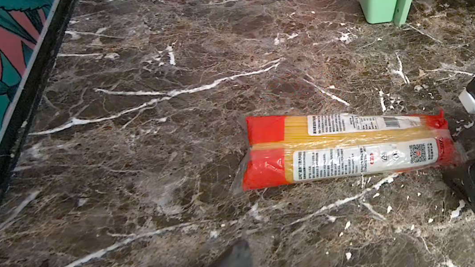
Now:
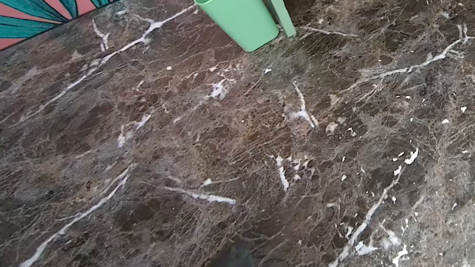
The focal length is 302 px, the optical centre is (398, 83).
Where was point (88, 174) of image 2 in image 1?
[252, 52]
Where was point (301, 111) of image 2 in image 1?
[399, 71]
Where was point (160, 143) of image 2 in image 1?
[302, 53]
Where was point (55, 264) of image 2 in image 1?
[226, 94]
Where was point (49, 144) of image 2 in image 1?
[228, 25]
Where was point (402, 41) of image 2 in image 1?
[471, 57]
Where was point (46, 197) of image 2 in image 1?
[223, 54]
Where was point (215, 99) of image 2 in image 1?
[342, 42]
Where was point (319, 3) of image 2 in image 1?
[418, 14]
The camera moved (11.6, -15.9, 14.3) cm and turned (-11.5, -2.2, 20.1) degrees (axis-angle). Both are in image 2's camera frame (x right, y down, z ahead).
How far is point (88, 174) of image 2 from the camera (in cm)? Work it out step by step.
Match in image 1: (252, 52)
Lens distortion: small, but non-square pixels can throw off triangulation
Depth ≈ 34.2 cm
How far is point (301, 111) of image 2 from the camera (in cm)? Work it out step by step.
Match in image 1: (399, 71)
Lens distortion: small
With the camera's turn undone = (399, 71) rotated by (11.5, 2.2, -20.1) degrees = (396, 9)
Shift in y = 9 - 111 = -102 px
Pixels from centre = 9 - 83 = -74 px
Depth = (focal length * move down - pixels from centre * move ahead) / shift = (302 * (-15.9) - (-74) * 14.3) / (-102) = (-4801.8 - (-1058.2)) / (-102) = -3743.6 / (-102) = 36.7 cm
